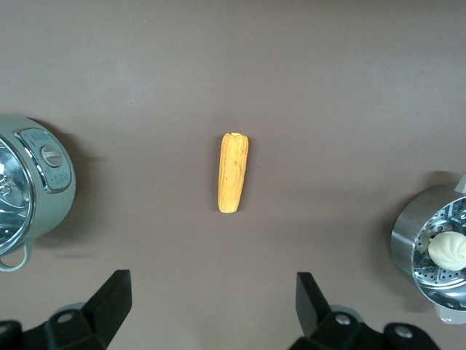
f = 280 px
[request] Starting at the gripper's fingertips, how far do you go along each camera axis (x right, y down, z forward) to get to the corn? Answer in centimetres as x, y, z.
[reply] (0.8, -6.5, 36.8)
